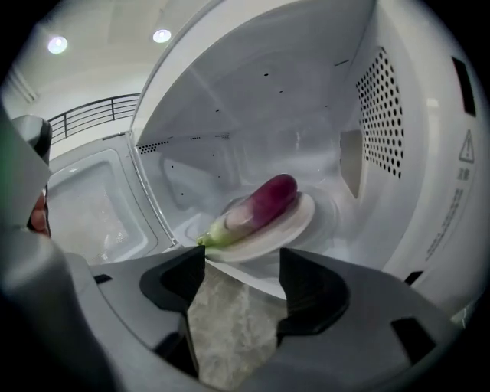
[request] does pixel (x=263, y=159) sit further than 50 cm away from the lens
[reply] No.
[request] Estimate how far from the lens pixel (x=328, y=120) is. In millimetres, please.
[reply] Around 194 mm.
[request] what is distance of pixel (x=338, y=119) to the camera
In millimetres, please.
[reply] Around 172 mm.
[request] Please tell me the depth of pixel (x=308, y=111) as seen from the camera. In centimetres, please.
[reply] Around 20.0 cm.
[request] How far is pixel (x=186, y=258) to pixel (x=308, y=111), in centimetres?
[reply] Around 31.1 cm.
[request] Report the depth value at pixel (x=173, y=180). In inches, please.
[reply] Around 8.1 in.
